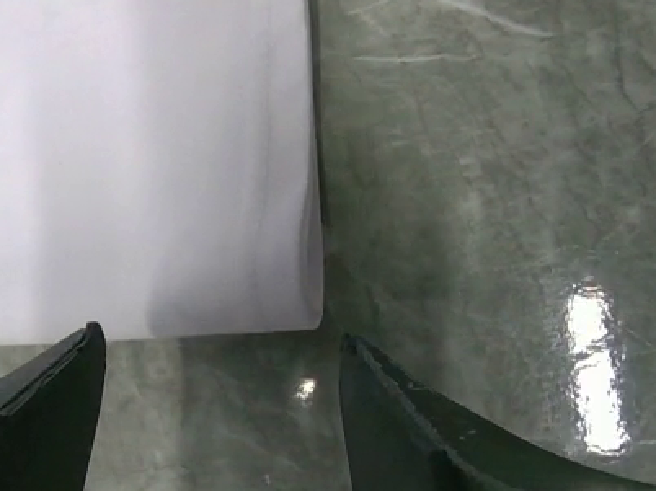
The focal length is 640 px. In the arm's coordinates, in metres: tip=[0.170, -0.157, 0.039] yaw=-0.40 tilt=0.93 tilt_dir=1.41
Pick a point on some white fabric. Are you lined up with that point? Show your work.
White fabric: at (17, 97)
Going straight down, the gripper lands at: (259, 337)
Gap right in the image ≈ -0.081 m
Gap up in the image ≈ 0.074 m
Image right, in the arm's axes = (cos(yaw), sin(yaw)) = (cos(-0.40), sin(-0.40)) = (0.921, -0.389)
Image up, in the arm's axes = (-sin(yaw), cos(yaw)) = (0.389, 0.921)
Move = gap right * image right + gap up * image up = -0.081 * (0.921, -0.389) + 0.074 * (0.389, 0.921) = (-0.046, 0.100) m
Target = tip + move = (0.170, -0.157) + (-0.046, 0.100) = (0.124, -0.057) m
Length of the move = sqrt((-0.046)^2 + 0.100^2) = 0.110 m
Lined up (within 0.02 m)? 0.110 >= 0.02, so no
